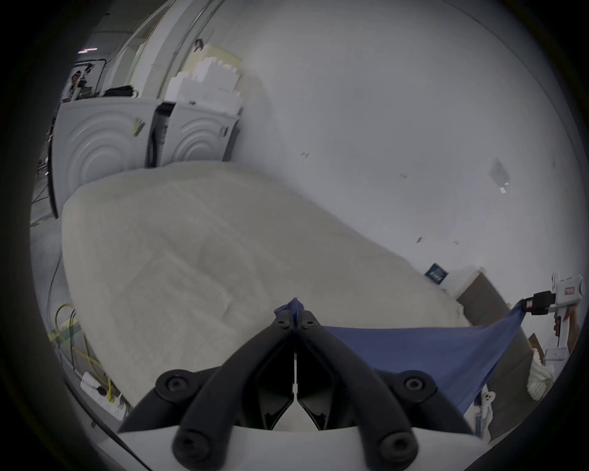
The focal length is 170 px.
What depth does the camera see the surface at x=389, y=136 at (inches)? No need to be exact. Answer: 34 inches
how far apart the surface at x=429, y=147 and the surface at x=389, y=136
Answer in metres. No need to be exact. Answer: 0.28 metres
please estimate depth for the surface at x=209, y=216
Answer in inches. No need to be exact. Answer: 21 inches
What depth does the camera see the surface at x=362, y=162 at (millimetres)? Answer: 995 millimetres
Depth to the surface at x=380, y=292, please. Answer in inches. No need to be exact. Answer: 23 inches
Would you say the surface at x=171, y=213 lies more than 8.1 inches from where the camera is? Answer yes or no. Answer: Yes
